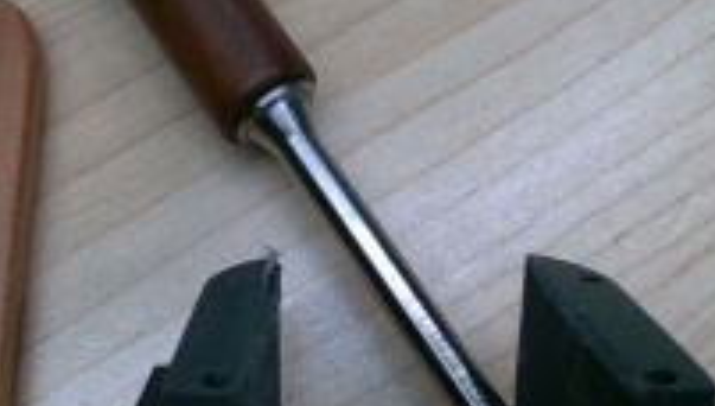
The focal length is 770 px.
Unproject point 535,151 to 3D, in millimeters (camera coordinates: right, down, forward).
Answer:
(30, -8, 132)

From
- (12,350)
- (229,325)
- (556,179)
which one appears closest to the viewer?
(229,325)

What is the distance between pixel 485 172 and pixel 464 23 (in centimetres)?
2.8

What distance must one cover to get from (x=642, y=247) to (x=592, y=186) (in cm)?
1.3

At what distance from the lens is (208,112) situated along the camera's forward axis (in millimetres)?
120

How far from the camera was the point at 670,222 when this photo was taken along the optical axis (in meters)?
0.130

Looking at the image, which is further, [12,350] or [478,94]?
[478,94]

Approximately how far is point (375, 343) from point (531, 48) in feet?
0.194

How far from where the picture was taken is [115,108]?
5.12 inches

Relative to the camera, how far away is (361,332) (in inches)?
4.71

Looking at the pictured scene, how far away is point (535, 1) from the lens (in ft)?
0.467

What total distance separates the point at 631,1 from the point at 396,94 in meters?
0.046

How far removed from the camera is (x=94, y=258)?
0.121m

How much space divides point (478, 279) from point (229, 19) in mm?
55

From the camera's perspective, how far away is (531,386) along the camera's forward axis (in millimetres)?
94

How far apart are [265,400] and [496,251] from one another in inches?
2.21

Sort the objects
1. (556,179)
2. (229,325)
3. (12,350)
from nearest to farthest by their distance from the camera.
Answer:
(229,325)
(12,350)
(556,179)

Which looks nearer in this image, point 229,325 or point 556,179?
point 229,325

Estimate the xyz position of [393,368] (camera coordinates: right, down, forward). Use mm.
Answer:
(5, 26, 118)

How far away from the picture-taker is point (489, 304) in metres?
0.123

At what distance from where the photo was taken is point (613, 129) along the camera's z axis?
0.135m

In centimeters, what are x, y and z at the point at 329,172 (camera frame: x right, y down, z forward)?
(-0.4, -0.4, 11.4)
